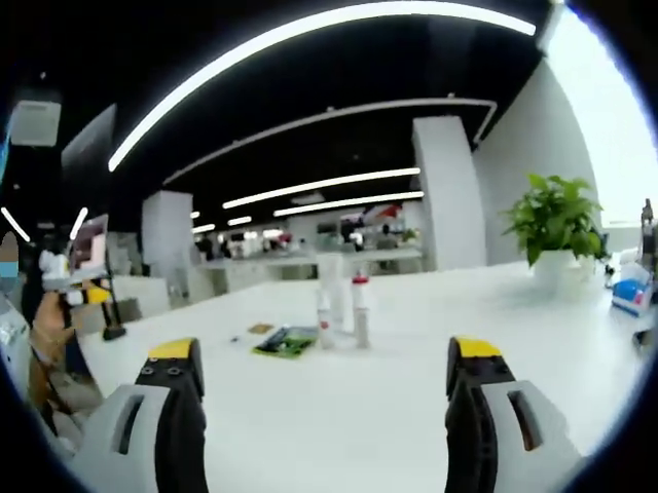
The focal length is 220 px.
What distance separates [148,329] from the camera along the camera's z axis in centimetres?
48.7

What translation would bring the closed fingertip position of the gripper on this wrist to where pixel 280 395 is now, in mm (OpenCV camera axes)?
(-81, 169, 137)

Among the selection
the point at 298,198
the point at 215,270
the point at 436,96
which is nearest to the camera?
the point at 436,96

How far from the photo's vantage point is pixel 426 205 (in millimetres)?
2829

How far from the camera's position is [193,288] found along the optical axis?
11.116 ft

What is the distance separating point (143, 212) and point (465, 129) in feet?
20.869

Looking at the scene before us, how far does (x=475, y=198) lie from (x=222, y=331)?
10.022ft

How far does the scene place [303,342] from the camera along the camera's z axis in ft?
1.521

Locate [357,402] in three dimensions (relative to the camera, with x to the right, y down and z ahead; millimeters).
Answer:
(42, 216, 244)

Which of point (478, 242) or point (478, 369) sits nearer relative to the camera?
point (478, 369)

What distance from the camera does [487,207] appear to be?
9.206 feet

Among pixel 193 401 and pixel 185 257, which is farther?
pixel 185 257

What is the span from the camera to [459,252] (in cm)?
247.8

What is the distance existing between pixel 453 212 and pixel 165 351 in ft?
9.826

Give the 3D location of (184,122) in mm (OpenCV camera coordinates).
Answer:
(-2050, -1784, 2266)

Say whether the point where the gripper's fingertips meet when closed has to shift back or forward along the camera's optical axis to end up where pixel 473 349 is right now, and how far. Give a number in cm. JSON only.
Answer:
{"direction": "back", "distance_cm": 5.2}

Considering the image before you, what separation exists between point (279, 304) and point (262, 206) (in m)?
4.656

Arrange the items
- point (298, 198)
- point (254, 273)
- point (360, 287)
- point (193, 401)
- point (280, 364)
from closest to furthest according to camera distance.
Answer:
point (193, 401), point (280, 364), point (360, 287), point (254, 273), point (298, 198)

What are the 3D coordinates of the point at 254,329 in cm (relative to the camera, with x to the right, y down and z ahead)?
(-20.4, 23.4, 56.1)

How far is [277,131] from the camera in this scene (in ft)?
9.166

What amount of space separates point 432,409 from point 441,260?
8.910 feet

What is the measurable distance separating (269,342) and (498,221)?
347.4 cm

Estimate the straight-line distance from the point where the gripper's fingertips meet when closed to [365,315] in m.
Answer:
0.282

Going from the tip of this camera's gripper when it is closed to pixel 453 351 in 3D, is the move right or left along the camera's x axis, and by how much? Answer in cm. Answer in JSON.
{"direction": "right", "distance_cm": 5.0}

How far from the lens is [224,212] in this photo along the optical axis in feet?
17.014

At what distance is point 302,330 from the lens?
21.48 inches

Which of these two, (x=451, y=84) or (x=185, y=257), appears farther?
(x=185, y=257)
